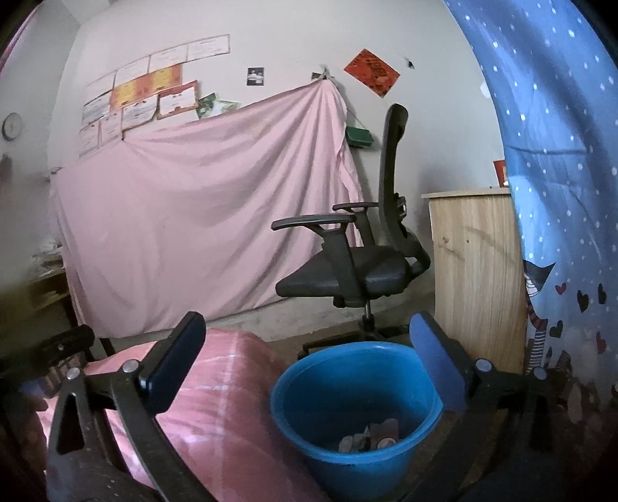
Q1. Please estimate how far the blue plastic bucket @ (350,439) lies from the wooden cabinet @ (477,279). Use centimetres.
A1. ~48.7 cm

Q2. How far away does the spot at pixel (136,78) sit from the point where this was shot? Use centimetres.
A2. ~91.0 cm

Q3. camera to the blue plastic bucket @ (350,439) distance pls
Use centimetres.
A3. ~40.6 cm

Q4. How far into the scene is the wooden cabinet @ (477,279), counting from the camera? Use centimetres.
A4. ~49.1 cm

Q5. Which has the larger depth value, the spot at pixel (385,353) or the spot at pixel (138,181)?
A5. the spot at pixel (138,181)

Q6. Can you measure the spot at pixel (136,78) to the spot at pixel (414,253)? Use centimetres.
A6. ~181.3 cm

